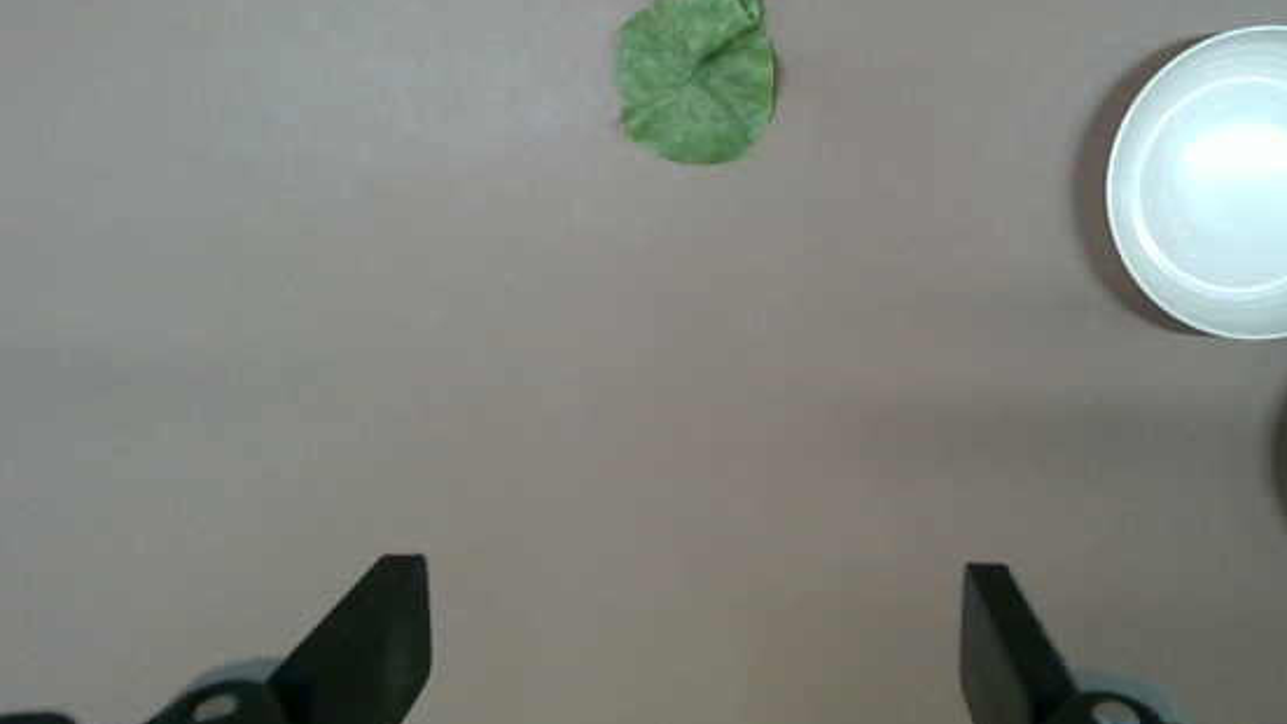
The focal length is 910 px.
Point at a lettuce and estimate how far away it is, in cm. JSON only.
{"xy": [697, 68], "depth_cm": 58.1}
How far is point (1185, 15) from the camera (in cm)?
58.0
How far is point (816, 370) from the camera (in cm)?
60.8
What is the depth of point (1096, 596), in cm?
62.4
